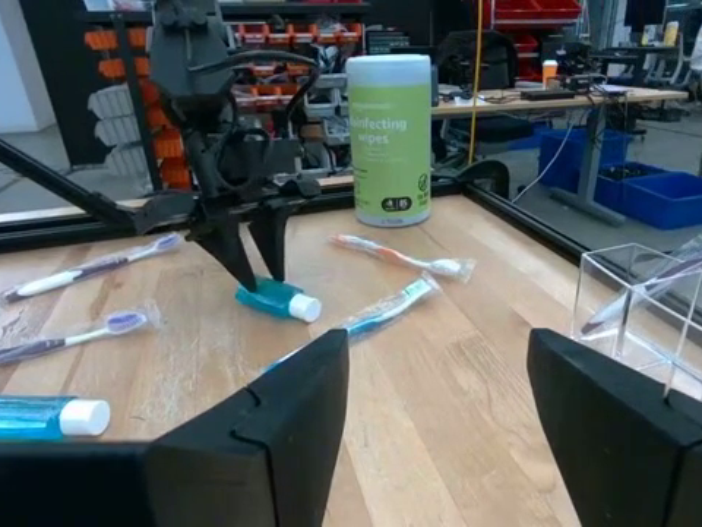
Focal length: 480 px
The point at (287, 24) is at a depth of 211.0cm.
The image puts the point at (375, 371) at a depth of 37.2cm.
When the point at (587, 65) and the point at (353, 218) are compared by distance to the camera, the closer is the point at (353, 218).
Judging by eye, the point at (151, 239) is 66.2cm from the camera.
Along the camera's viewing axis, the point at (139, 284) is 54.0cm out.
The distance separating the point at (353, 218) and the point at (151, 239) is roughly 27.4cm.
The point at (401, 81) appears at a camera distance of 56.3cm.
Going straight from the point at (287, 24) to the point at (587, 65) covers 191.9cm.
